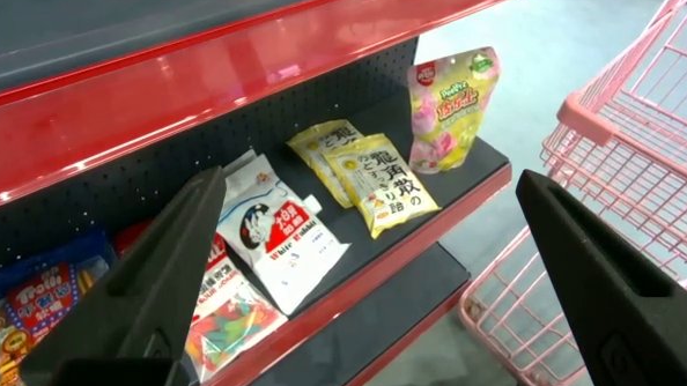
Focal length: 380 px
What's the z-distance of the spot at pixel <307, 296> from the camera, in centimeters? About 54.1 cm.
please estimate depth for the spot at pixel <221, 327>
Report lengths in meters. It's 0.492 m away.
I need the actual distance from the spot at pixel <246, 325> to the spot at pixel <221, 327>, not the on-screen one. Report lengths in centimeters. My estimate is 3.2 cm.
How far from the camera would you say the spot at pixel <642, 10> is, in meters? 2.484 m, roughly.
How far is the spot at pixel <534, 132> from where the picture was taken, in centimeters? I'd estimate 163.8 cm.
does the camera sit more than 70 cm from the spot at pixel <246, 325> nope
